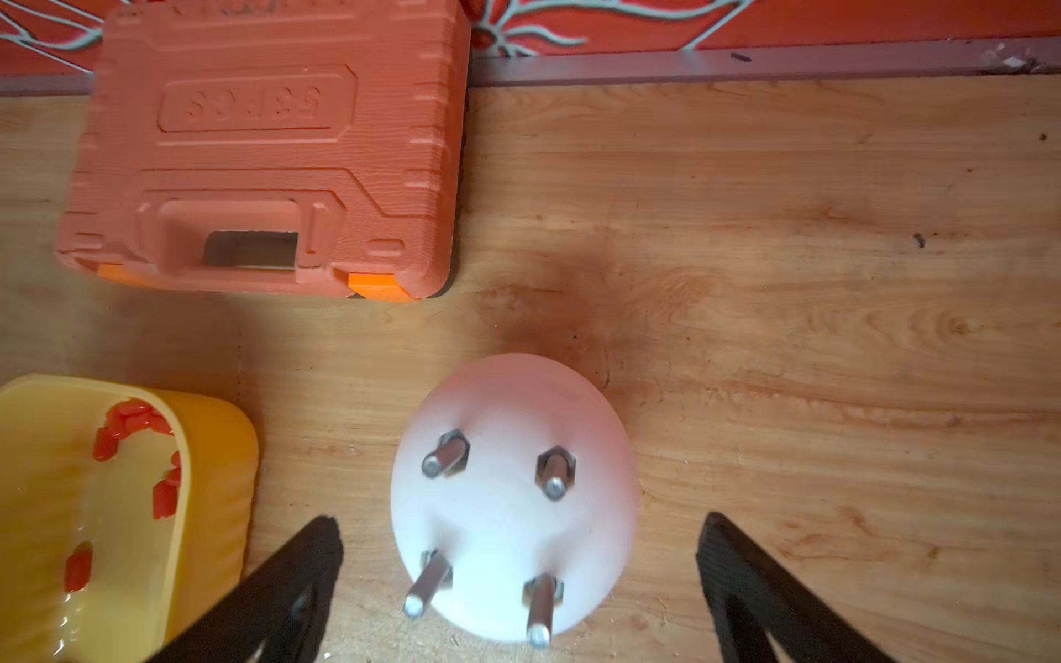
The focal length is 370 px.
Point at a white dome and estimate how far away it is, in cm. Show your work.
Position in the image: (505, 533)
Endpoints: (391, 481), (637, 515)
Span in the image = √((637 − 391)² + (515 − 481)²) = 248 px
True span ≈ 10.2 cm
Depth = focal length × true span ÷ span in the image = 370 × 10.2 ÷ 248 = 15.2 cm
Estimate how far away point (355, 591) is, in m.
0.253
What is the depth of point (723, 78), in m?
0.266
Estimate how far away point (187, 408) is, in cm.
22.4
